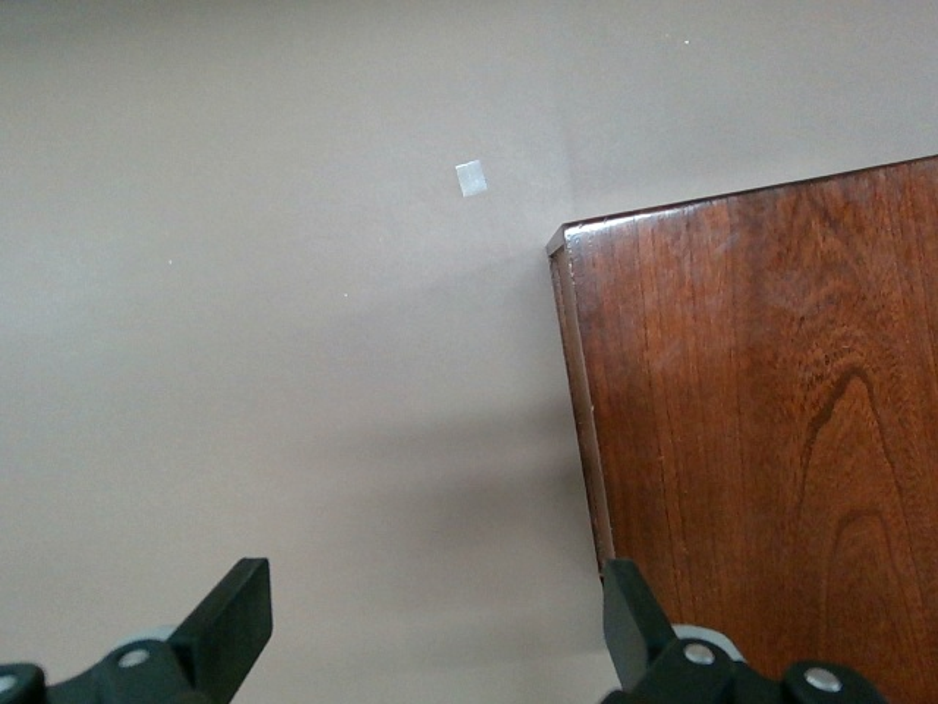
1. Relative to the gripper's current aim, how far over and up or down is the box seen at [761, 424] in cm? No need to be exact.
18 centimetres to the right, 1 centimetre up.
2. I'd like the distance from the camera to the box seen at [761, 424]. Report lengths in cm. No need to be exact.
34 centimetres.
